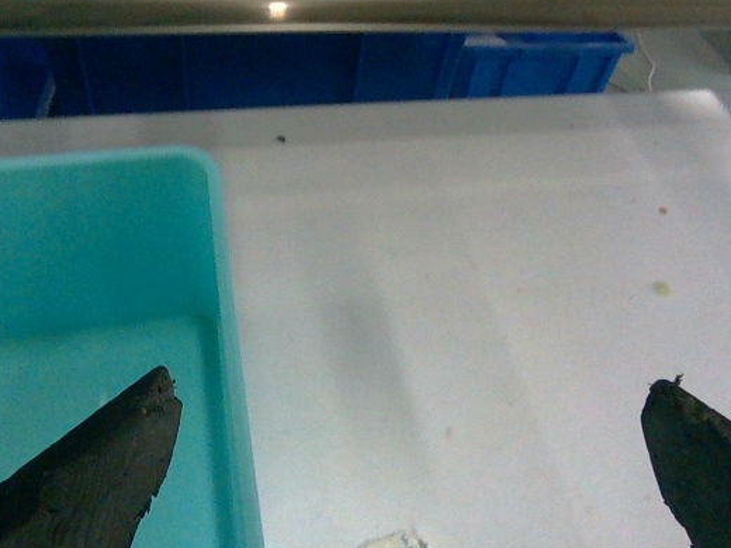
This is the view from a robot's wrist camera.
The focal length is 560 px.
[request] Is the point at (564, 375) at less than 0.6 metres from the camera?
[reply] Yes.
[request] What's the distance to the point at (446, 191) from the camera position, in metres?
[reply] Its depth is about 0.337 metres.
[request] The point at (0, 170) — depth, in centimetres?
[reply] Roughly 18.0 centimetres.
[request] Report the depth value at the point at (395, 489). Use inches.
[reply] Roughly 9.3 inches.
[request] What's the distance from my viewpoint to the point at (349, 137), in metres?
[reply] About 0.353 metres.
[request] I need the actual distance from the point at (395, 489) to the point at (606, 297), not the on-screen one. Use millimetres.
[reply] It's about 158 millimetres.
